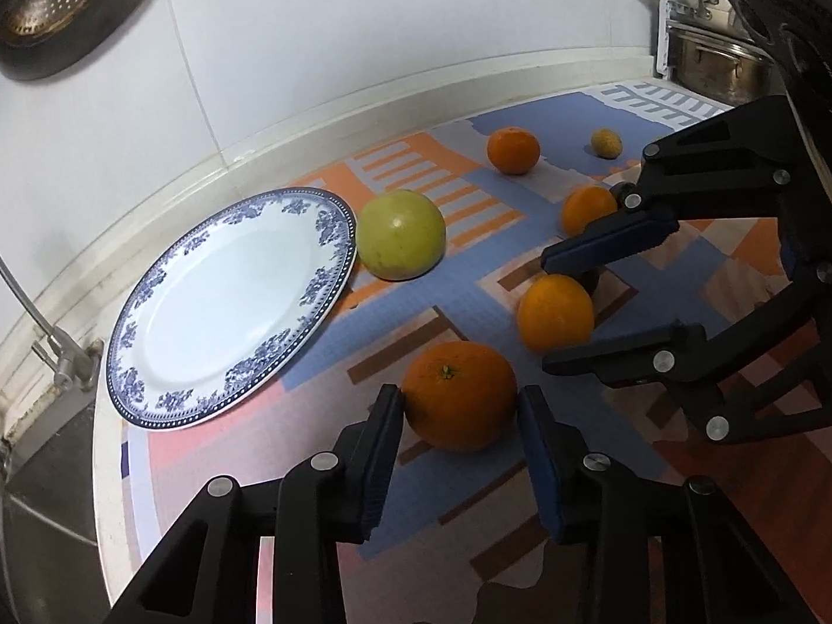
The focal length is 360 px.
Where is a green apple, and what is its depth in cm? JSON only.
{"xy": [400, 228], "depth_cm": 17.3}
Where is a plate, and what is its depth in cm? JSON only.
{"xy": [243, 289], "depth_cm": 20.8}
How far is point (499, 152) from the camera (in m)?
0.249
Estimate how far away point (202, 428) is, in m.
0.143
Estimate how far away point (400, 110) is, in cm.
33.6
